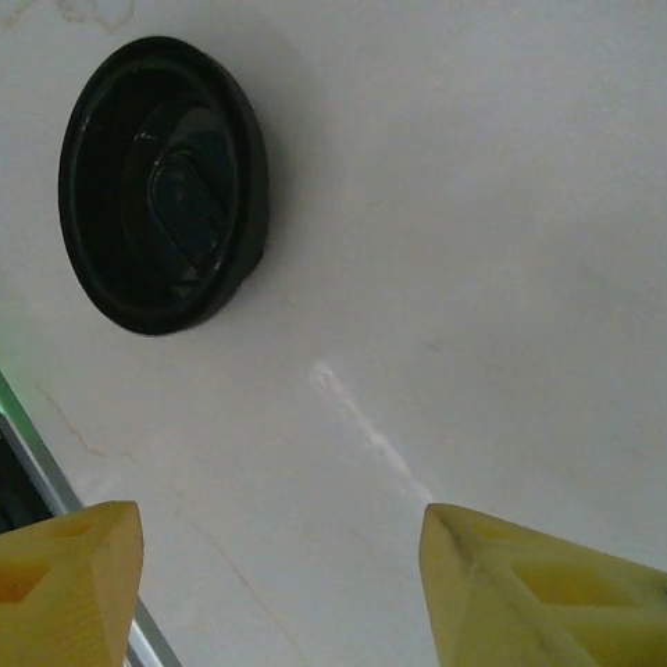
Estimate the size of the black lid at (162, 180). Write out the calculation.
Physical size ≈ 9.0 cm
Edges: (156, 36), (170, 332)
Size in pixels = sqrt((170 - 156)^2 + (332 - 36)^2) = 296 px
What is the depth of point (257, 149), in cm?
15.8
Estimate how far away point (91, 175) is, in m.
0.190
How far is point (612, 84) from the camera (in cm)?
12.8
